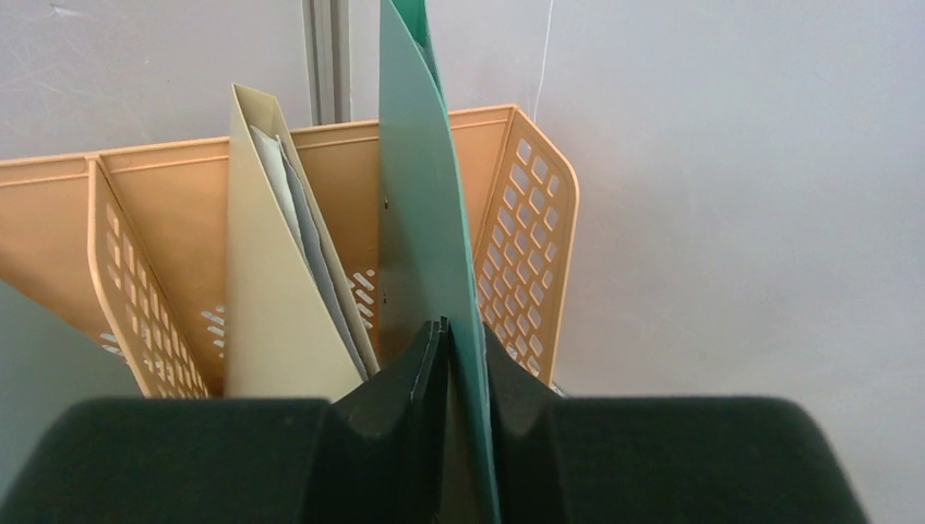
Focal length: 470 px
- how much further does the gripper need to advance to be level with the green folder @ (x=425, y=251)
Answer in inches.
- Looking down the gripper's axis, the fingertips are behind the green folder @ (x=425, y=251) by 0.7 inches.
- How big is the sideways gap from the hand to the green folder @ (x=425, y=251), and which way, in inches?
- The left-right offset of the green folder @ (x=425, y=251) with respect to the end effector is 0.4 inches to the left.
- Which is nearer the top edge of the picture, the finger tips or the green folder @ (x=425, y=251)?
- The green folder @ (x=425, y=251) is nearer the top of the picture than the finger tips.
